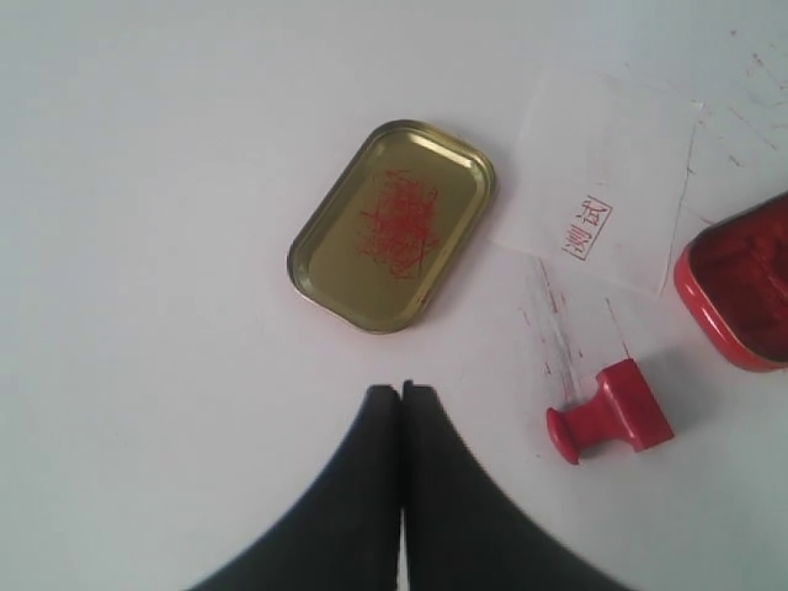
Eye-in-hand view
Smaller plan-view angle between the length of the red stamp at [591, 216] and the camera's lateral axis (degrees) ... 60°
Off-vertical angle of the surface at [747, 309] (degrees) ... 87°
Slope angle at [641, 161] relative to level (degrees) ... 0°
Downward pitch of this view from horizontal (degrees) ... 68°
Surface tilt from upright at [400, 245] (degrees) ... 90°
